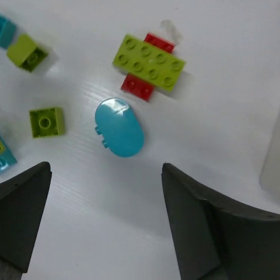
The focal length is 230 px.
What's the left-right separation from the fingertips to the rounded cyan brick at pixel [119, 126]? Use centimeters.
right 1.0 centimeters

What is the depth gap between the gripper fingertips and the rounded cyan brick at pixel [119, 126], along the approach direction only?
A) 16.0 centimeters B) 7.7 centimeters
B)

